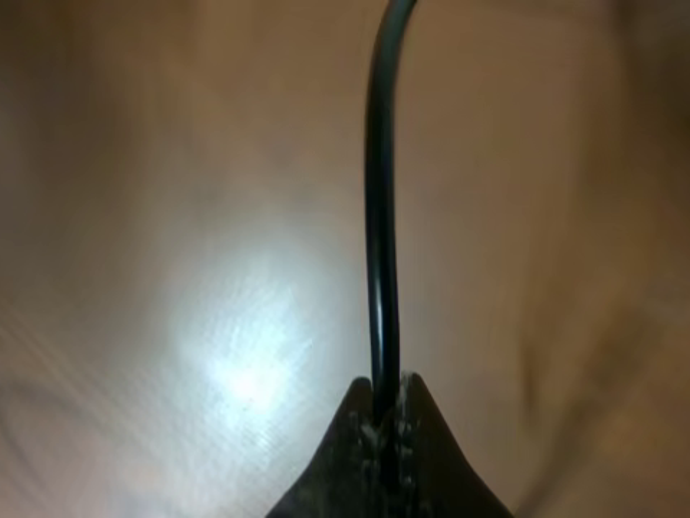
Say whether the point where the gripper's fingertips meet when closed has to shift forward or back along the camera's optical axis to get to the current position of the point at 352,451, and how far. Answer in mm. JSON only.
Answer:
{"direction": "back", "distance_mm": 27}

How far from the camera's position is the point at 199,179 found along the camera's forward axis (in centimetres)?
25.7

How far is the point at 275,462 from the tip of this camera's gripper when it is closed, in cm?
20.4

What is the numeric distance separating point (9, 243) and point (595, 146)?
0.332 meters

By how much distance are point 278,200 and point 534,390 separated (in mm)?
166

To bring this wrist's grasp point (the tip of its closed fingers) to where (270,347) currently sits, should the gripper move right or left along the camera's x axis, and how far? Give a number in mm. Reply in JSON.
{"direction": "left", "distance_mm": 47}

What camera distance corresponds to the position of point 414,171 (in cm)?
23.0

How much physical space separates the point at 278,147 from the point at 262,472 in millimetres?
187

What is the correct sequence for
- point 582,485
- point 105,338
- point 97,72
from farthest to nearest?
point 105,338 > point 97,72 > point 582,485

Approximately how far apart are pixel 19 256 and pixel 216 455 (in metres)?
0.168

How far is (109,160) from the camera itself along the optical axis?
10.52 inches

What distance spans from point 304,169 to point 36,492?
280 millimetres

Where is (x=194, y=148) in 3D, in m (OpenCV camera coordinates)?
(-0.080, -0.059, 0.255)

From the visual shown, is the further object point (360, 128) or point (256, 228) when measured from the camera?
point (256, 228)

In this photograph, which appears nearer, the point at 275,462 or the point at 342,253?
the point at 342,253

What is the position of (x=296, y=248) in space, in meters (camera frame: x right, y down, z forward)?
(-0.025, -0.006, 0.251)

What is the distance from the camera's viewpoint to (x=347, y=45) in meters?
0.228

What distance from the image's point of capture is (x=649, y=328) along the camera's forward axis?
21.7 centimetres

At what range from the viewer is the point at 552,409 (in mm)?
233

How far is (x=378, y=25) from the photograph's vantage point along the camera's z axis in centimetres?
22.3

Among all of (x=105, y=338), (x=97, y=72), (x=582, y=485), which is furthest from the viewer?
(x=105, y=338)

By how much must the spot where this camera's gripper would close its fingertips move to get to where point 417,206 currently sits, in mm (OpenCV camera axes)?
(30, -61, 138)

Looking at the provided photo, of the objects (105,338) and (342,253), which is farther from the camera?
(105,338)

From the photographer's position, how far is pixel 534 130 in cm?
21.5

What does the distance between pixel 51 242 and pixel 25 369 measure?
8.6cm

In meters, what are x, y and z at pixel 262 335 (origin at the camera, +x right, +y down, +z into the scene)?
(-0.045, 0.043, 0.264)

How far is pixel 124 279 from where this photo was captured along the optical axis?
27.8cm
